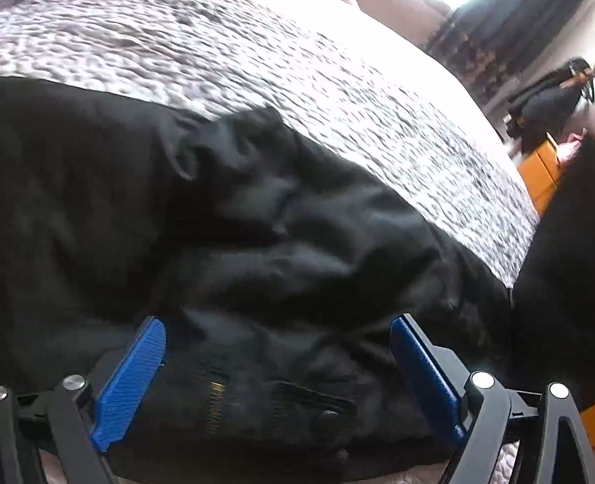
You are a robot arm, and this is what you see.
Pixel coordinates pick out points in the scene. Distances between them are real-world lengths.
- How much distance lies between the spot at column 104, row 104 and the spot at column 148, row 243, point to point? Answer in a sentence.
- A string stretched from the spot at column 104, row 104 to the spot at column 148, row 243 would measure 8.4 centimetres.
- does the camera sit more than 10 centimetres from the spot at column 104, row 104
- yes
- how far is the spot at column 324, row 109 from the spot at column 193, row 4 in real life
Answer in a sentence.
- Measured point to point, the spot at column 193, row 4 and the spot at column 324, row 109 are 26.5 centimetres apart.
